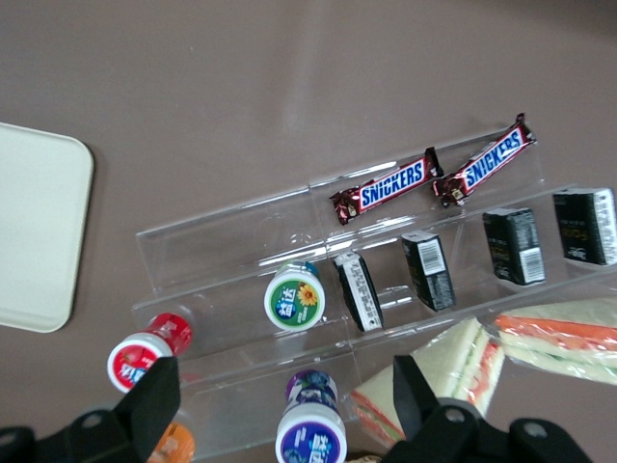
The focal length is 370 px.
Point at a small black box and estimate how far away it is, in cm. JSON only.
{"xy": [427, 264], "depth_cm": 35.9}
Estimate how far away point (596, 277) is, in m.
0.36
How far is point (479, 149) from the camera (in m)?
0.48
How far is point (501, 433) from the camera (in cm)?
9.7
